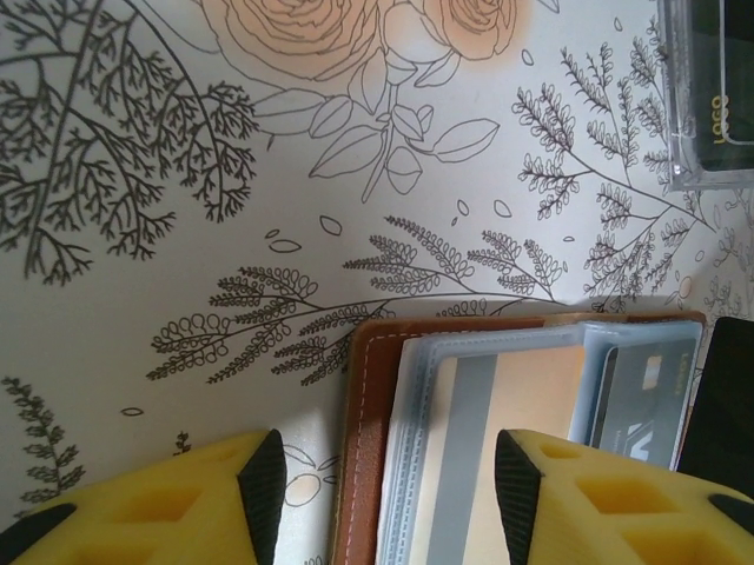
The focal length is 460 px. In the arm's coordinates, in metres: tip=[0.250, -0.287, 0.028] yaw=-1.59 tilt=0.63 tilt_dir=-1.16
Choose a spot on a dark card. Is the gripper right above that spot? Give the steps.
Dark card: pixel (721, 71)
Spot straight below the gripper: (373, 437)
Offset right in the image ≈ 0.122 m
Offset up in the image ≈ 0.086 m
Image right, in the arm's axes = (cos(yaw), sin(yaw)) = (cos(-1.59), sin(-1.59)) = (-0.019, -1.000)
Image up, in the arm's axes = (-sin(yaw), cos(yaw)) = (1.000, -0.019)
Move = offset right · image right + offset up · image up = 0.122 · (-0.019, -1.000) + 0.086 · (1.000, -0.019) = (0.084, -0.124) m
Goal = tip + move = (0.250, -0.287) + (0.084, -0.124) = (0.334, -0.411) m
Length of the move = √(0.084² + (-0.124)²) = 0.150 m
Lined up (within 0.02 m)? 0.150 ≥ 0.02, so no
